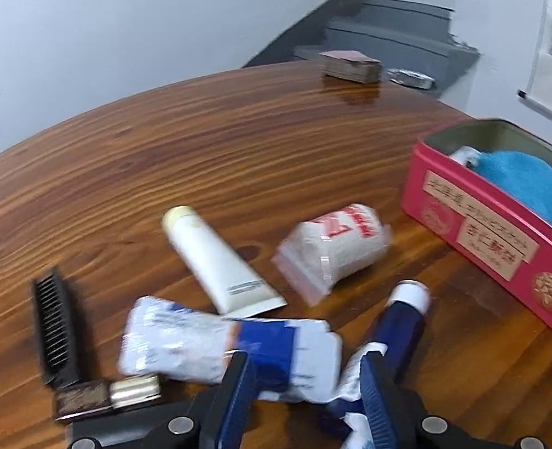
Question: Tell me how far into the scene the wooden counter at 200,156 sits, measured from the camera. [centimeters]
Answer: ~33.4 centimeters

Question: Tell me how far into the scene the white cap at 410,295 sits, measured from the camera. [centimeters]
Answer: ~15.5 centimeters

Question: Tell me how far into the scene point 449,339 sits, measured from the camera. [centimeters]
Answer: ~16.0 centimeters

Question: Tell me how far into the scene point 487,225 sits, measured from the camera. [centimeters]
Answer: ~18.6 centimeters

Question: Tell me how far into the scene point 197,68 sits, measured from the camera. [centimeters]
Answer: ~162.9 centimeters

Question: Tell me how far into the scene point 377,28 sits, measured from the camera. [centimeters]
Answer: ~151.1 centimeters

